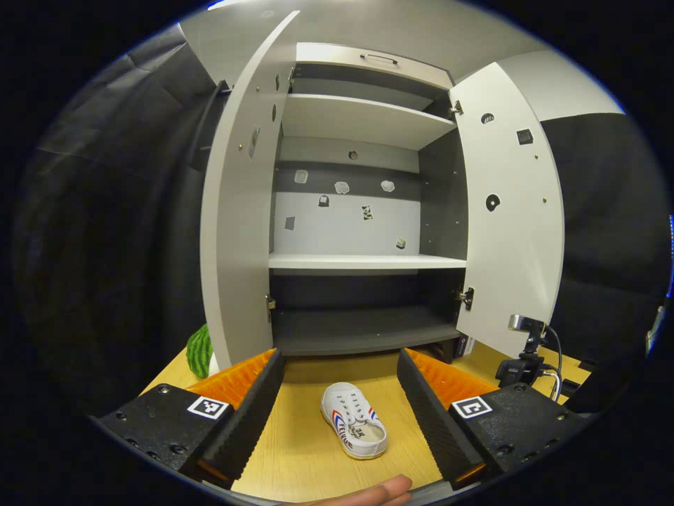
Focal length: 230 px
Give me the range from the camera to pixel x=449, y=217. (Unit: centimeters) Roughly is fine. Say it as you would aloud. Fifty-five centimetres
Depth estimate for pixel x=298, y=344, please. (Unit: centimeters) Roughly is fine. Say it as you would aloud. Thirty-nine centimetres
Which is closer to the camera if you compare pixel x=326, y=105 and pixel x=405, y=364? Pixel x=405, y=364
